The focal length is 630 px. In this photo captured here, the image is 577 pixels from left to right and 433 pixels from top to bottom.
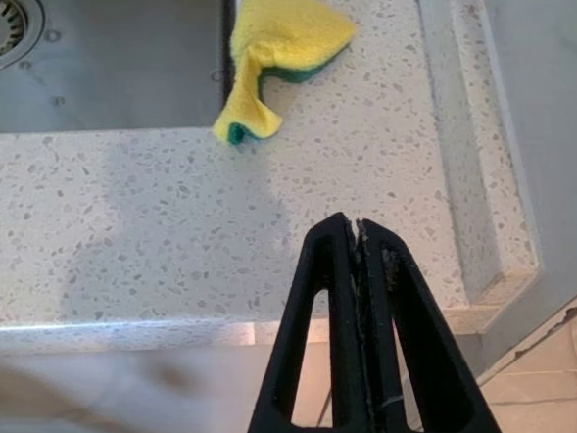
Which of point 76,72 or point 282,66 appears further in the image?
point 76,72

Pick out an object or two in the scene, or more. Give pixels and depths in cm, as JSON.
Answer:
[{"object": "sponge", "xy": [277, 59], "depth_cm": 32.8}]

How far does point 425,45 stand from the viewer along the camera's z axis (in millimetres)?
357

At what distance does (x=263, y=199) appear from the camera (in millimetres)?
311

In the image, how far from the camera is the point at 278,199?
0.311m

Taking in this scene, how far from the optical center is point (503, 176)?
0.293 meters

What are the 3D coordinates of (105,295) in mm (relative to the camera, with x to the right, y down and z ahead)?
(-85, 37, 288)

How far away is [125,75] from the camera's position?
23.85 inches

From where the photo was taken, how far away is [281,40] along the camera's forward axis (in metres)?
0.331

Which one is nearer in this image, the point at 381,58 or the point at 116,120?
the point at 381,58

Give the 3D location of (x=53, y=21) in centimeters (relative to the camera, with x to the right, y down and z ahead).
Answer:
(-23.2, -19.2, 63.5)

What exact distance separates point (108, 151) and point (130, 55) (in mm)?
325

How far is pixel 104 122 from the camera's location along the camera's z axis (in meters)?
0.584

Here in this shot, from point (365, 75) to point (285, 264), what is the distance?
0.119 meters

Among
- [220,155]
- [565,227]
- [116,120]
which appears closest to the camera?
[565,227]

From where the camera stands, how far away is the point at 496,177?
292 mm

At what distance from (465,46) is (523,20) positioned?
0.119ft
